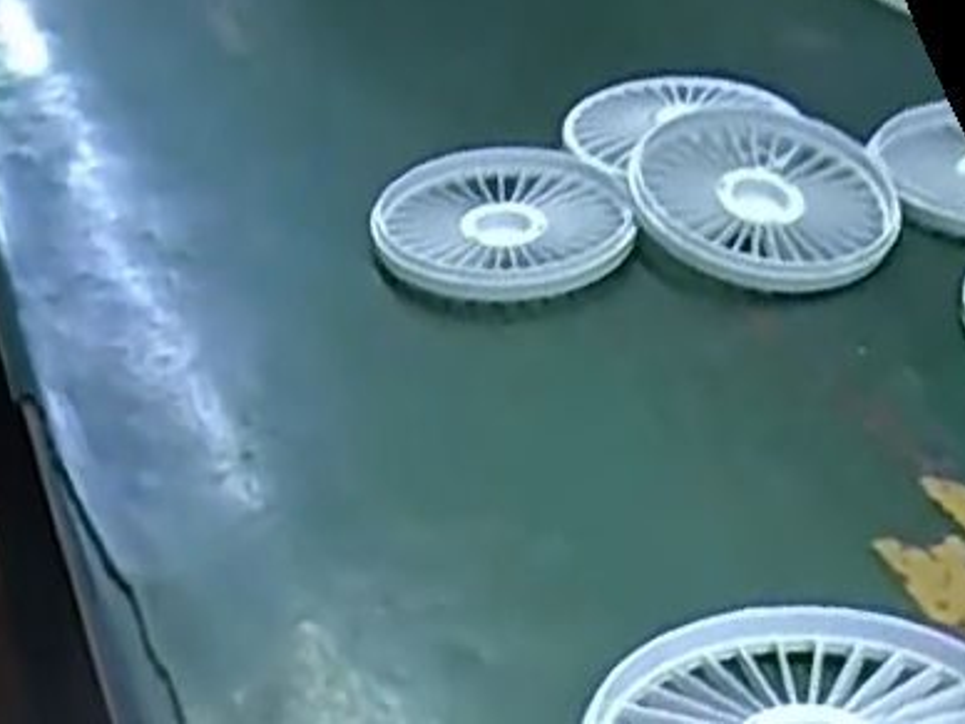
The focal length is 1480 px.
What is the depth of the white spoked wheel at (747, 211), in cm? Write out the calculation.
Edges: (627, 180), (901, 221)
Actual size ≈ 9.7 cm
Size in the image = √((901 - 627)² + (221 - 180)²) = 277 px
Distance = focal length · actual size / size in the image = 1480 · 9.7 / 277 = 51.8 cm
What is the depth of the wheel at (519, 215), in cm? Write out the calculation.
Edges: (368, 227), (637, 227)
Actual size ≈ 9.6 cm
Size in the image = 637 - 368 = 269 px
Distance = focal length · actual size / size in the image = 1480 · 9.6 / 269 = 52.8 cm
